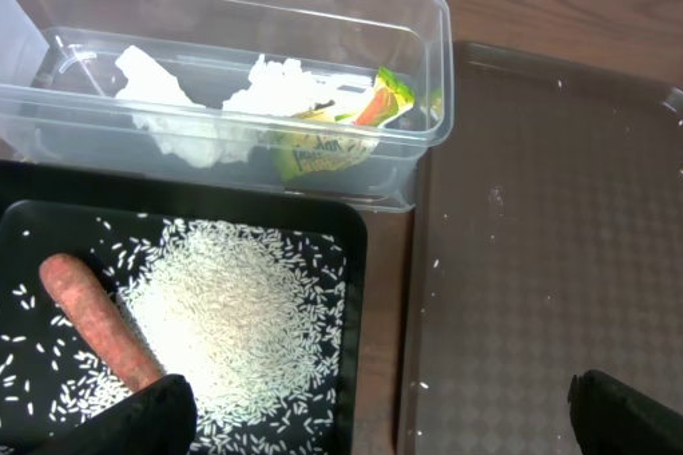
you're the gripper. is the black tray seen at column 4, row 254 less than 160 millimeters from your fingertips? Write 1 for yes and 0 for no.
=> 0
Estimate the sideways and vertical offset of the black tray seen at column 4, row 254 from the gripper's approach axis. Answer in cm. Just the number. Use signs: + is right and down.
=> [-26.3, 6.9]
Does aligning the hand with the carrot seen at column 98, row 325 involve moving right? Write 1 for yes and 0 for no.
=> 0
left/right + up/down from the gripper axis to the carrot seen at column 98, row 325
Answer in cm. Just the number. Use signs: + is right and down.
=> [-17.7, 9.5]
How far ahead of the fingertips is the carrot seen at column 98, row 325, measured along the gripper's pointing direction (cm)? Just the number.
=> 14.9
